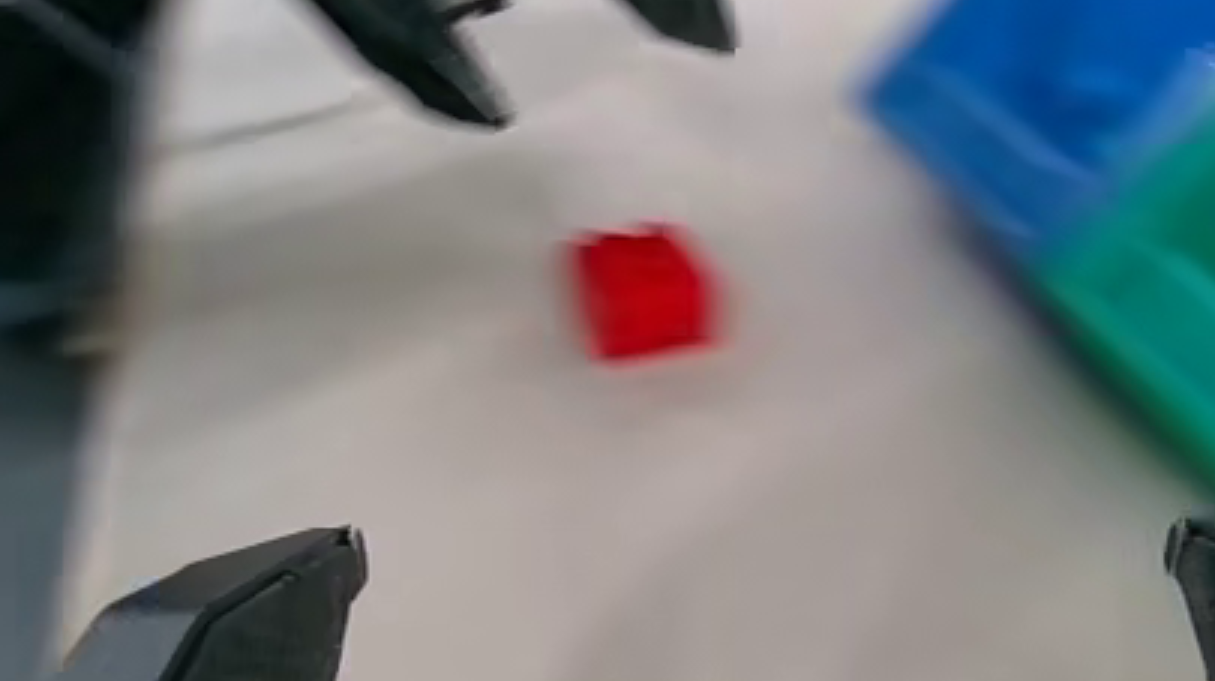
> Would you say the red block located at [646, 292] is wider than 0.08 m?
nope
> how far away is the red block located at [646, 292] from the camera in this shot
about 0.288 m
